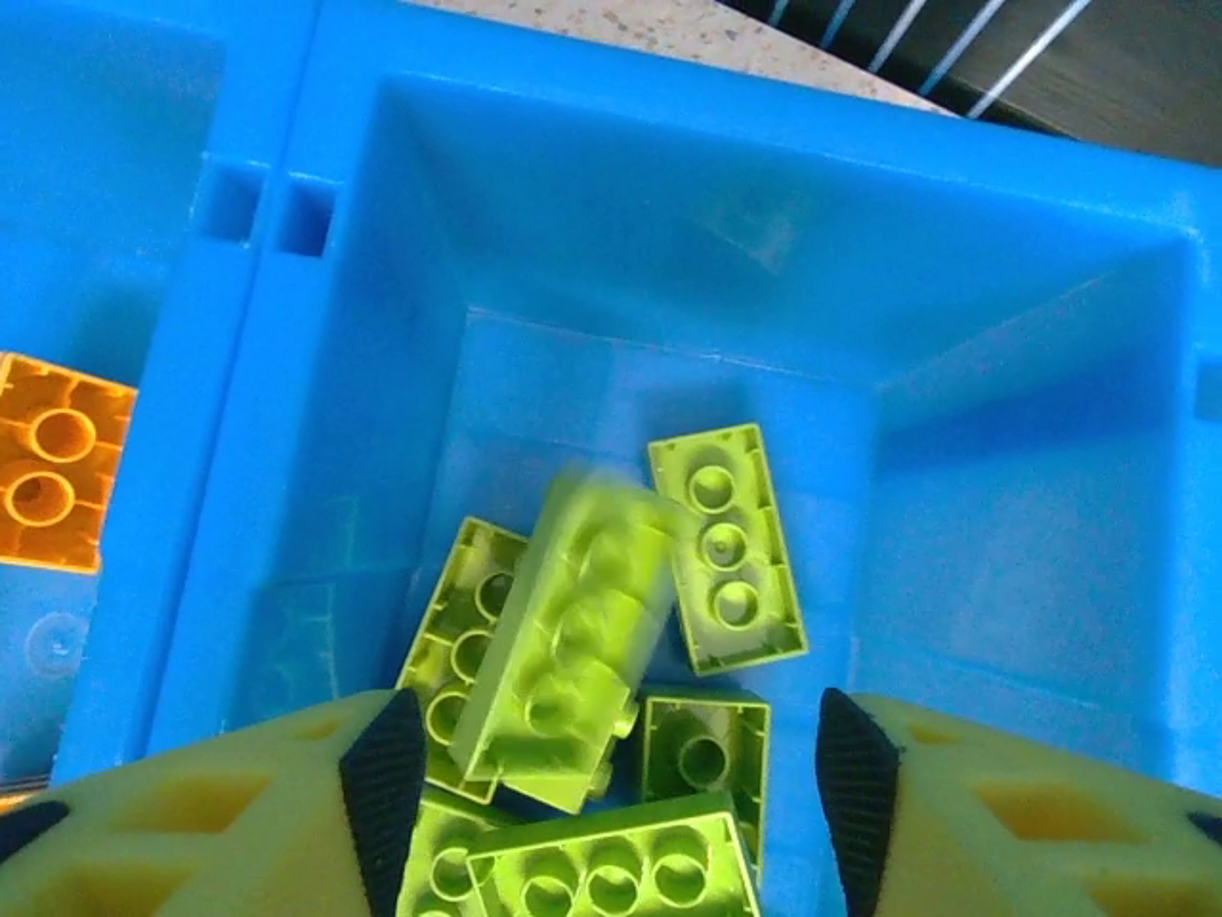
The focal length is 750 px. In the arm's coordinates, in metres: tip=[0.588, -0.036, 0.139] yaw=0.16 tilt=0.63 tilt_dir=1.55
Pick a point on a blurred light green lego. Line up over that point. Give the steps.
Blurred light green lego: at (573, 640)
Where the gripper would land: (582, 661)
Offset right in the picture: about -0.002 m
Offset up in the picture: about 0.004 m
Picture right, in the arm's axes = (cos(yaw), sin(yaw)) = (cos(0.16), sin(0.16)) = (0.987, 0.159)
Picture up, in the arm's axes = (-sin(yaw), cos(yaw)) = (-0.159, 0.987)
Move = offset right * picture right + offset up * picture up = -0.002 * (0.987, 0.159) + 0.004 * (-0.159, 0.987) = (-0.003, 0.004) m
New position = tip + move = (0.588, -0.036) + (-0.003, 0.004) = (0.585, -0.032) m
Length of the move = sqrt((-0.003)^2 + 0.004^2) = 0.005 m
Already lined up (within 0.02 m)? 0.005 < 0.02, so yes
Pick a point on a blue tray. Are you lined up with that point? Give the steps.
Blue tray: at (573, 211)
Where the gripper would land: (582, 661)
Offset right in the picture: about -0.005 m
Offset up in the picture: about 0.088 m
Picture right, in the arm's axes = (cos(yaw), sin(yaw)) = (cos(0.16), sin(0.16)) = (0.987, 0.159)
Picture up, in the arm's axes = (-sin(yaw), cos(yaw)) = (-0.159, 0.987)
Move = offset right * picture right + offset up * picture up = -0.005 * (0.987, 0.159) + 0.088 * (-0.159, 0.987) = (-0.019, 0.086) m
New position = tip + move = (0.588, -0.036) + (-0.019, 0.086) = (0.569, 0.050) m
Length of the move = sqrt((-0.019)^2 + 0.086^2) = 0.088 m
Lined up (within 0.02 m)? 0.088 >= 0.02, so no
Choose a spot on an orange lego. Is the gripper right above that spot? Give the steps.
Orange lego: at (54, 465)
Where the gripper would land: (582, 661)
Offset right in the picture: about -0.128 m
Offset up in the picture: about 0.044 m
Picture right, in the arm's axes = (cos(yaw), sin(yaw)) = (cos(0.16), sin(0.16)) = (0.987, 0.159)
Picture up, in the arm's axes = (-sin(yaw), cos(yaw)) = (-0.159, 0.987)
Move = offset right * picture right + offset up * picture up = -0.128 * (0.987, 0.159) + 0.044 * (-0.159, 0.987) = (-0.133, 0.023) m
New position = tip + move = (0.588, -0.036) + (-0.133, 0.023) = (0.455, -0.013) m
Length of the move = sqrt((-0.133)^2 + 0.023^2) = 0.135 m
Lined up (within 0.02 m)? 0.135 >= 0.02, so no
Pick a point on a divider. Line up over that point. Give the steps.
Divider: at (210, 421)
Where the gripper would land: (582, 661)
Offset right in the picture: about -0.056 m
Offset up in the picture: about 0.040 m
Picture right, in the arm's axes = (cos(yaw), sin(yaw)) = (cos(0.16), sin(0.16)) = (0.987, 0.159)
Picture up, in the arm's axes = (-sin(yaw), cos(yaw)) = (-0.159, 0.987)
Move = offset right * picture right + offset up * picture up = -0.056 * (0.987, 0.159) + 0.040 * (-0.159, 0.987) = (-0.062, 0.031) m
New position = tip + move = (0.588, -0.036) + (-0.062, 0.031) = (0.526, -0.005) m
Length of the move = sqrt((-0.062)^2 + 0.031^2) = 0.069 m
Already lined up (within 0.02 m)? 0.069 >= 0.02, so no
